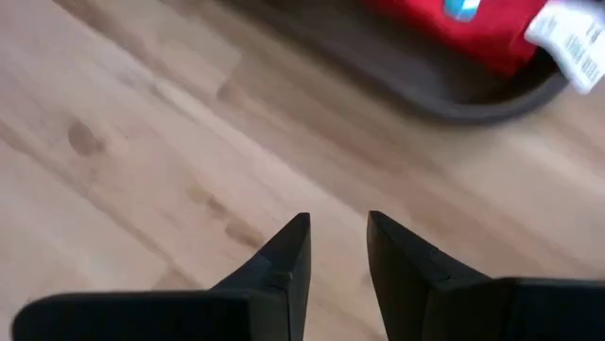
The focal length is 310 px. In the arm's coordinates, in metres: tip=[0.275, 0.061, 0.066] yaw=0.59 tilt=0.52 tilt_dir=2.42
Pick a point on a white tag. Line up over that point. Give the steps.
White tag: pixel (567, 43)
Going straight down, the gripper lands at: (342, 219)
Error right in the picture ≈ 0.122 m
Error up in the picture ≈ 0.096 m
Picture right, in the arm's axes = (cos(yaw), sin(yaw)) = (cos(0.59), sin(0.59)) = (0.831, 0.556)
Picture up, in the arm's axes = (-sin(yaw), cos(yaw)) = (-0.556, 0.831)
Move = error right · picture right + error up · picture up = 0.122 · (0.831, 0.556) + 0.096 · (-0.556, 0.831) = (0.048, 0.148) m
Target = tip + move = (0.275, 0.061) + (0.048, 0.148) = (0.323, 0.209) m
Distance to move = √(0.048² + 0.148²) = 0.156 m
Lined up to begin with (within 0.02 m)? 0.156 ≥ 0.02, so no
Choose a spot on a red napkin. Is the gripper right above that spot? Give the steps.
Red napkin: pixel (482, 33)
Going straight down, the gripper lands at: (342, 219)
Error right in the picture ≈ 0.083 m
Error up in the picture ≈ 0.109 m
Picture right, in the arm's axes = (cos(yaw), sin(yaw)) = (cos(0.59), sin(0.59)) = (0.831, 0.556)
Picture up, in the arm's axes = (-sin(yaw), cos(yaw)) = (-0.556, 0.831)
Move = error right · picture right + error up · picture up = 0.083 · (0.831, 0.556) + 0.109 · (-0.556, 0.831) = (0.008, 0.137) m
Target = tip + move = (0.275, 0.061) + (0.008, 0.137) = (0.283, 0.198) m
Distance to move = √(0.008² + 0.137²) = 0.137 m
Lined up (within 0.02 m)? 0.137 ≥ 0.02, so no
